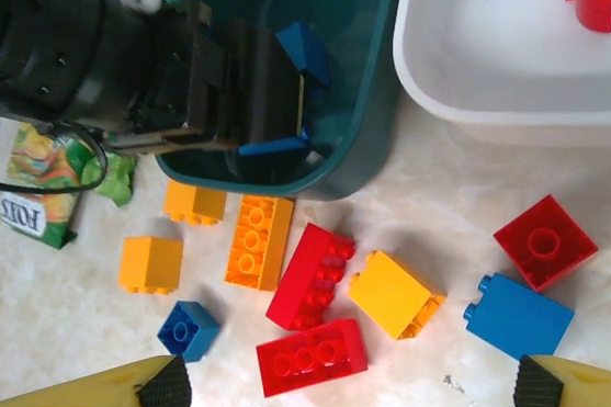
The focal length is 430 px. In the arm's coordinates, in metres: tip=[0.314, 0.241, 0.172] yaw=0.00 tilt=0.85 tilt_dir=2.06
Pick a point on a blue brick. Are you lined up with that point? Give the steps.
Blue brick: at (520, 321)
Spot straight below the gripper: (494, 350)
Gap right in the picture ≈ 0.019 m
Gap up in the picture ≈ 0.014 m
Picture right, in the arm's axes = (cos(yaw), sin(yaw)) = (cos(0.00), sin(0.00)) = (1.000, 0.000)
Picture up, in the arm's axes = (-sin(yaw), cos(yaw)) = (0.000, 1.000)
Move = gap right × picture right + gap up × picture up = 0.019 × (1.000, 0.000) + 0.014 × (0.000, 1.000) = (0.019, 0.014) m
Target = tip + move = (0.314, 0.241) + (0.019, 0.014) = (0.333, 0.255) m
Distance to move = √(0.019² + 0.014²) = 0.024 m
Lined up (within 0.02 m)? 0.024 ≥ 0.02, so no
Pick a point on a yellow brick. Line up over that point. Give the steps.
Yellow brick: at (400, 303)
Spot straight below the gripper: (494, 350)
Gap right in the picture ≈ -0.039 m
Gap up in the picture ≈ 0.025 m
Picture right, in the arm's axes = (cos(yaw), sin(yaw)) = (cos(0.00), sin(0.00)) = (1.000, 0.000)
Picture up, in the arm's axes = (-sin(yaw), cos(yaw)) = (0.000, 1.000)
Move = gap right × picture right + gap up × picture up = -0.039 × (1.000, 0.000) + 0.025 × (0.000, 1.000) = (-0.039, 0.025) m
Target = tip + move = (0.314, 0.241) + (-0.039, 0.025) = (0.275, 0.266) m
Distance to move = √((-0.039)² + 0.025²) = 0.046 m
Lined up to begin with (within 0.02 m)? 0.046 ≥ 0.02, so no
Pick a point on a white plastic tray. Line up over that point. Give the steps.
White plastic tray: at (496, 55)
Spot straight below the gripper: (494, 350)
Gap right in the picture ≈ 0.019 m
Gap up in the picture ≈ 0.170 m
Picture right, in the arm's axes = (cos(yaw), sin(yaw)) = (cos(0.00), sin(0.00)) = (1.000, 0.000)
Picture up, in the arm's axes = (-sin(yaw), cos(yaw)) = (0.000, 1.000)
Move = gap right × picture right + gap up × picture up = 0.019 × (1.000, 0.000) + 0.170 × (0.000, 1.000) = (0.019, 0.170) m
Target = tip + move = (0.314, 0.241) + (0.019, 0.170) = (0.333, 0.411) m
Distance to move = √(0.019² + 0.170²) = 0.171 m
Lined up to begin with (within 0.02 m)? 0.171 ≥ 0.02, so no
